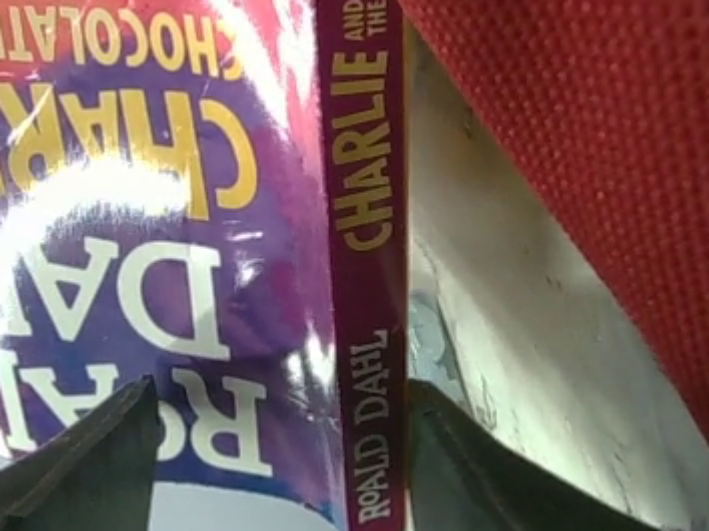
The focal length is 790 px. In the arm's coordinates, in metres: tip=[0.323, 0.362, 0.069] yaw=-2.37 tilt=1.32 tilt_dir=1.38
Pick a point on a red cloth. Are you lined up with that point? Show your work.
Red cloth: at (693, 59)
Spot straight below the gripper: (280, 397)
Offset right in the picture ≈ -0.017 m, after correcting for the viewing angle (in raw pixels, the point is right of the landing spot)
Offset up in the picture ≈ 0.078 m
Picture right, in the arm's axes = (cos(yaw), sin(yaw)) = (cos(-2.37), sin(-2.37)) = (-0.717, -0.697)
Picture up, in the arm's axes = (-sin(yaw), cos(yaw)) = (0.697, -0.717)
Move = offset right · picture right + offset up · picture up = -0.017 · (-0.717, -0.697) + 0.078 · (0.697, -0.717) = (0.067, -0.044) m
New position = tip + move = (0.323, 0.362) + (0.067, -0.044) = (0.390, 0.318) m
Distance to move = √(0.067² + (-0.044)²) = 0.080 m
Lined up (within 0.02 m)? 0.080 ≥ 0.02, so no
